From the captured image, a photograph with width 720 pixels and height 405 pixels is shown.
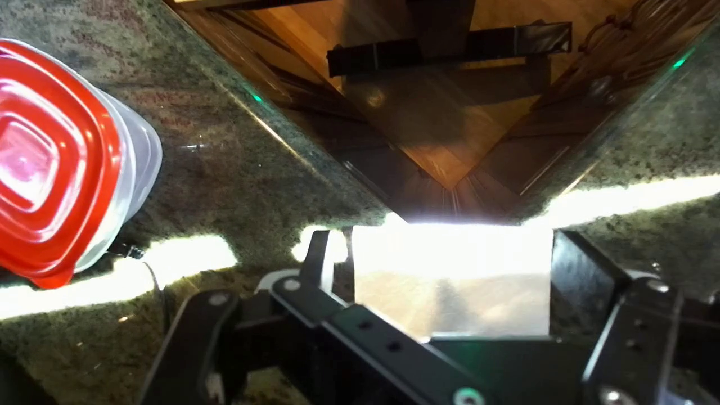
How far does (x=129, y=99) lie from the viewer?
381mm

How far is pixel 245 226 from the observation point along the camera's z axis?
0.376 meters

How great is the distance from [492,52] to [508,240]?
0.891 metres

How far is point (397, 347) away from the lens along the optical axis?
85 millimetres

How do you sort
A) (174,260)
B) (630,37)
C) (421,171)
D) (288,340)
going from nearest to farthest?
(288,340), (174,260), (630,37), (421,171)

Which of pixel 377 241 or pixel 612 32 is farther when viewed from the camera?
pixel 612 32

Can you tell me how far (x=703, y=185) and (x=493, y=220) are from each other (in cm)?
14.8

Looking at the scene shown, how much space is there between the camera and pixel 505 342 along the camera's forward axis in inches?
3.80

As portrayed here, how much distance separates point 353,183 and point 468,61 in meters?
0.872

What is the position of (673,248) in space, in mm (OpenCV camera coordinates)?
(234, 34, 310)

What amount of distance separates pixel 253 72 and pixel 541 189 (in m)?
0.371

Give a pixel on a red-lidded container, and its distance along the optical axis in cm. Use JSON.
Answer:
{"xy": [51, 163], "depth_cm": 30.0}

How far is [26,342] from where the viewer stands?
447 mm

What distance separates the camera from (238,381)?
0.112 m

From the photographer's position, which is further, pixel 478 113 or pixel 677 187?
pixel 478 113

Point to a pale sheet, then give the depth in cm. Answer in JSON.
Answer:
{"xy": [495, 304], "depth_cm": 33.8}

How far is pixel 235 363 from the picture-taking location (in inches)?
4.33

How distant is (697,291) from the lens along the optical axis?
0.312 metres

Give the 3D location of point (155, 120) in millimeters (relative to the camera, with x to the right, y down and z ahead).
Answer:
(-190, -76, 379)
